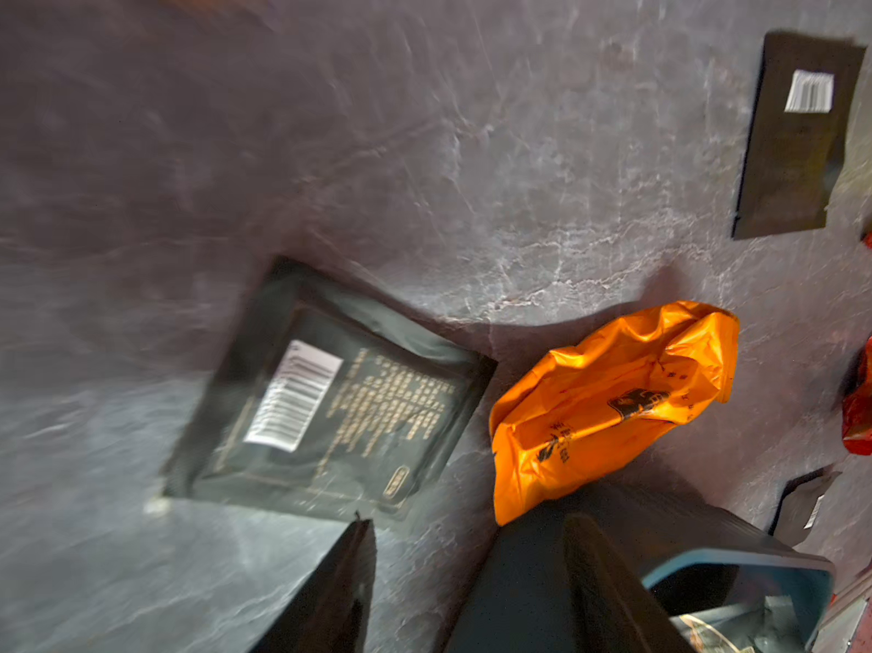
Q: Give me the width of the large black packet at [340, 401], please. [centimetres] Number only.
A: 9.0
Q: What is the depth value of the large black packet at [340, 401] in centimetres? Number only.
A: 13.2
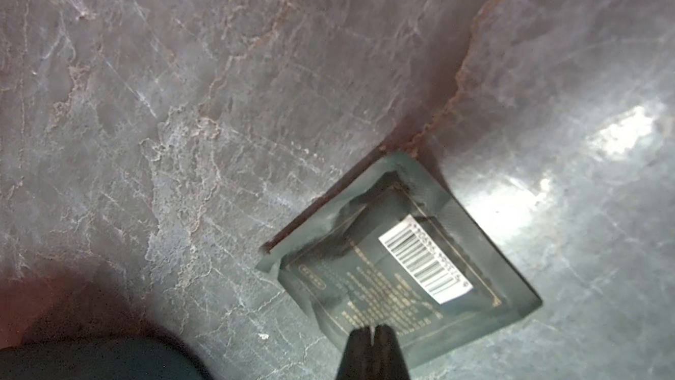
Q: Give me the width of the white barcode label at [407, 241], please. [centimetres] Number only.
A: 1.6
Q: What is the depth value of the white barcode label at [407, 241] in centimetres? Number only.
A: 12.9
